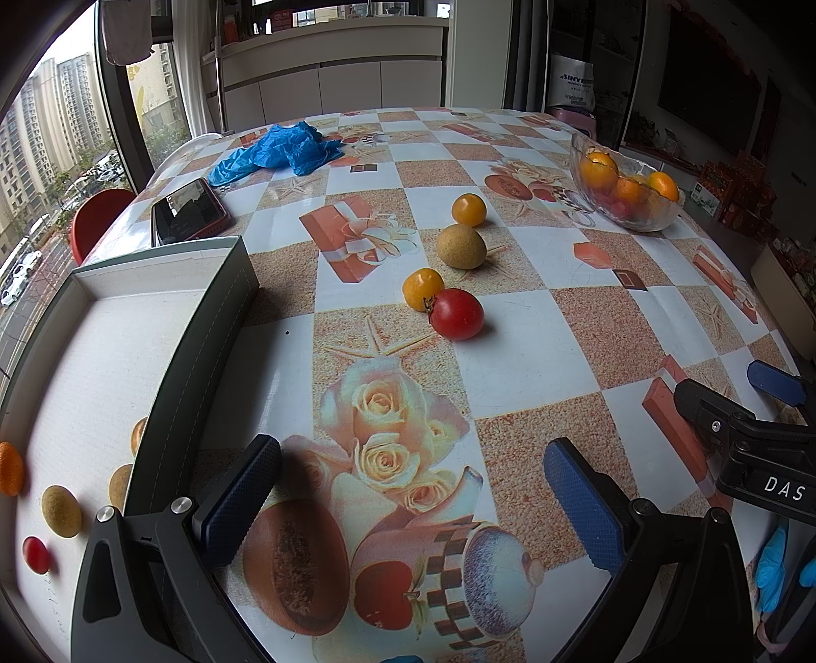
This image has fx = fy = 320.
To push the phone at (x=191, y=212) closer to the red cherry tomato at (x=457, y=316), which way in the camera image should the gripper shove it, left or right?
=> right
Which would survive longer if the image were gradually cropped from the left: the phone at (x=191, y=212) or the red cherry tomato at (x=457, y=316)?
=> the red cherry tomato
